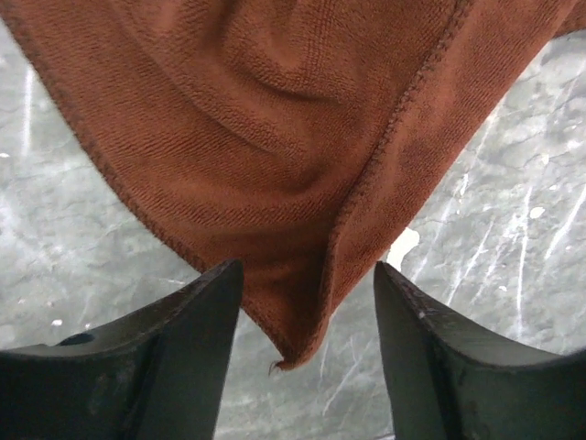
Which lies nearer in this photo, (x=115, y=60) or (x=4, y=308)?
(x=115, y=60)

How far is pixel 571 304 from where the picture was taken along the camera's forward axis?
0.769 feet

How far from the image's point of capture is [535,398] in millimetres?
42

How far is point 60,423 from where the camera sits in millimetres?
55

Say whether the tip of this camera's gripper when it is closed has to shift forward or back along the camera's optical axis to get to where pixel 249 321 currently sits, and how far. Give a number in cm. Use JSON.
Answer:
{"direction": "forward", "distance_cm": 3.6}

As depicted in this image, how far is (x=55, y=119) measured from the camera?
14.0 centimetres

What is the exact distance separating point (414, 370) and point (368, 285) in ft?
0.360

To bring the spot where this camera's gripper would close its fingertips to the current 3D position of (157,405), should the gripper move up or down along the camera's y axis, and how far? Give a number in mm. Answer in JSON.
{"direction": "down", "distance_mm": 17}

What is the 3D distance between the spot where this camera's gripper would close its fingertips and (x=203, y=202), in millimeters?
48

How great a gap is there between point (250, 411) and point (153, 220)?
11.4 centimetres

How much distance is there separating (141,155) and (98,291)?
60 millimetres

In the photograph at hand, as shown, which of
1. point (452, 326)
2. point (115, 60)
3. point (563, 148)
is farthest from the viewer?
point (563, 148)

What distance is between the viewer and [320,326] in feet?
0.560

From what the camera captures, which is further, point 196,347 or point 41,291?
point 41,291

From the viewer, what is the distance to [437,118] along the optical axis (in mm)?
152

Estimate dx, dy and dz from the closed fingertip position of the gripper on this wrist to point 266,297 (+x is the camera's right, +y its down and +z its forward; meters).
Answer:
(-0.016, 0.015, 0.024)

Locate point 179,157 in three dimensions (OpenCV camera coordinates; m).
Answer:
(-0.042, -0.023, 0.151)

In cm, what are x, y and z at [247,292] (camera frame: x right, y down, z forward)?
(-1.9, 3.1, 17.1)

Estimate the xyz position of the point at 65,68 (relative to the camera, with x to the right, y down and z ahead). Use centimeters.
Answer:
(-7.4, -4.9, 13.4)

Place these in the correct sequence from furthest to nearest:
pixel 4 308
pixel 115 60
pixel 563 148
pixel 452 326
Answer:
1. pixel 563 148
2. pixel 4 308
3. pixel 115 60
4. pixel 452 326

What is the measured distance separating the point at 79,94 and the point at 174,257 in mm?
68

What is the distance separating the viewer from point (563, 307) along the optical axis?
9.19 inches

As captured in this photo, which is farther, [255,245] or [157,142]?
[255,245]

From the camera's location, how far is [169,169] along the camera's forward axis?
15.1cm

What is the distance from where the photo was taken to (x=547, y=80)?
17.6 centimetres

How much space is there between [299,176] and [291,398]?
12.1cm

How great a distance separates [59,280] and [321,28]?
0.450ft
